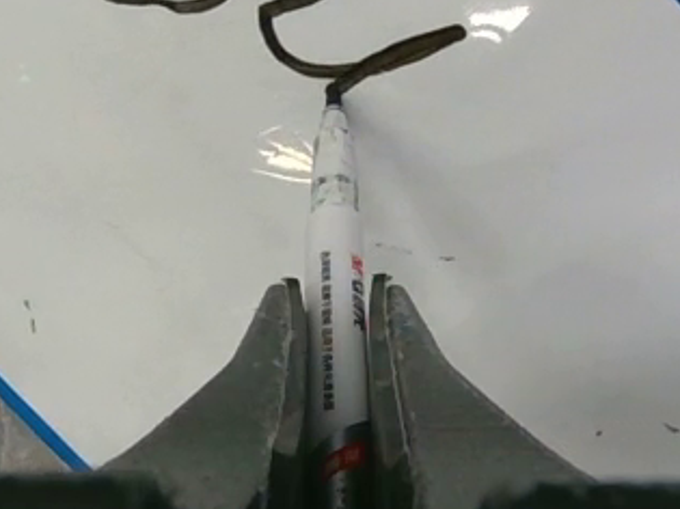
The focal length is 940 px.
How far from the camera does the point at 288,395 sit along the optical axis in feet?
0.311

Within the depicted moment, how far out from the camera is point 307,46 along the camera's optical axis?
0.184 m

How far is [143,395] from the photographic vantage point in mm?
247

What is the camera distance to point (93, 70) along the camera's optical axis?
20.7 cm

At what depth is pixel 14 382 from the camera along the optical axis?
265mm

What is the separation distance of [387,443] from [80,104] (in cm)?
15.2

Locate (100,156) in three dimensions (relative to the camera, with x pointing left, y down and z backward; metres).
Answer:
(0.056, -0.023, -0.217)

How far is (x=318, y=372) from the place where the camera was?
103 millimetres

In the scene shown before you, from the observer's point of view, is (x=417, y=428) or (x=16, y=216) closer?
(x=417, y=428)

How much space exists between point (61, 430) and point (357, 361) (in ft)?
0.598

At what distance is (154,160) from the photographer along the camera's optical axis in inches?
8.33

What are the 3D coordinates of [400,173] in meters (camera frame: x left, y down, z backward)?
(-0.012, -0.017, -0.190)

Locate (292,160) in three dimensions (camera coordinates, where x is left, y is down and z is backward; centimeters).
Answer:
(1.0, -2.0, -19.8)

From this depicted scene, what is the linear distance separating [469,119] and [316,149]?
0.030 metres

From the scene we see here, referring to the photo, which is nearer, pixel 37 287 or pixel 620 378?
pixel 620 378

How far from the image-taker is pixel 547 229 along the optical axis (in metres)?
0.183

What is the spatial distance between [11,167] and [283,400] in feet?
0.522

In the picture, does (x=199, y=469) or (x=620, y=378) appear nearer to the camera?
(x=199, y=469)

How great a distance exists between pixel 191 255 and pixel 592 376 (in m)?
0.094

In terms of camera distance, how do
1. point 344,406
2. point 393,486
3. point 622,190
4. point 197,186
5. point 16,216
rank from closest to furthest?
1. point 393,486
2. point 344,406
3. point 622,190
4. point 197,186
5. point 16,216

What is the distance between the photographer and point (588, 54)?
164 millimetres

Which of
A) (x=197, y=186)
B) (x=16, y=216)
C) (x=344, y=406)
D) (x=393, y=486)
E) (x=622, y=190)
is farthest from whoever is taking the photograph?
(x=16, y=216)

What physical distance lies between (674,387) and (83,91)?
14.2 cm
